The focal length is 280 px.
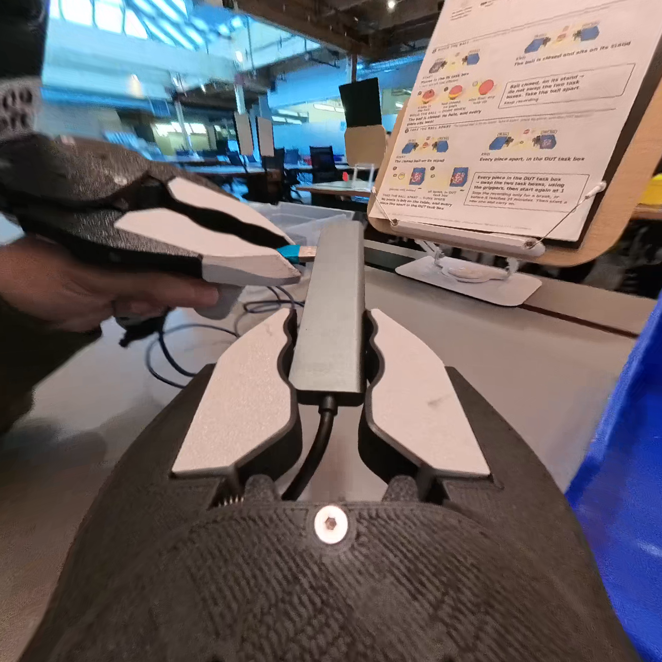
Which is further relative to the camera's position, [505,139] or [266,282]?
[505,139]

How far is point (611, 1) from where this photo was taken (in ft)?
1.073

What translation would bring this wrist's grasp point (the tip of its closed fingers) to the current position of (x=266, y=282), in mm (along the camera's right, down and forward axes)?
(-37, -20, 15)

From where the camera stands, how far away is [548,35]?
0.359 meters

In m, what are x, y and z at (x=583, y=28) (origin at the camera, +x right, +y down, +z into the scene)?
(0.308, -0.369, 0.338)

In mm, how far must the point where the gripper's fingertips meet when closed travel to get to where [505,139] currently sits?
413

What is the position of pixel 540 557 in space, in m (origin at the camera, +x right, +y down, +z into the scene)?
(0.037, 0.040, 0.049)

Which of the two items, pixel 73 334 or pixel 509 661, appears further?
pixel 73 334

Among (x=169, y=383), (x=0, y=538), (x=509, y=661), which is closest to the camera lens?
(x=509, y=661)

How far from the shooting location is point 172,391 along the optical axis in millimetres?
273

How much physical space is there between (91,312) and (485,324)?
0.417m

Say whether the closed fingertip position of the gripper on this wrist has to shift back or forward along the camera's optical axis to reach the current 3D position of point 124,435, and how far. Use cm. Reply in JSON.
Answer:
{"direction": "forward", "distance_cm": 8.4}

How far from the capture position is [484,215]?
38.1 cm

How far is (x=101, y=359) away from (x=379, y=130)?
2009 millimetres

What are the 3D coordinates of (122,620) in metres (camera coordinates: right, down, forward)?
(-0.030, 0.041, 0.040)

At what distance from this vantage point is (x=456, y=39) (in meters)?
0.426

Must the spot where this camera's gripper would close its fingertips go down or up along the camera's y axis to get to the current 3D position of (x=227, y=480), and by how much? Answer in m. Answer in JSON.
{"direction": "down", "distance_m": 0.041}

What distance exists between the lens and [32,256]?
143mm

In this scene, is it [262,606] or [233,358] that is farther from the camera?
[233,358]

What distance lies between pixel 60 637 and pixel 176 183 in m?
0.192

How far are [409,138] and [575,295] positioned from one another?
376 millimetres

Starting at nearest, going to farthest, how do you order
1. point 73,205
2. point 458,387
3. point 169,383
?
point 458,387
point 73,205
point 169,383

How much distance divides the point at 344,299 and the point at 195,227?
0.090 meters

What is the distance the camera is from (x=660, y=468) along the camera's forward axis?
20.1 cm

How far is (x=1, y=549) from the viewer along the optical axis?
16.2 cm

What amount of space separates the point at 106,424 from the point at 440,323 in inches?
15.06

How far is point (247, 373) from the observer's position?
0.089m
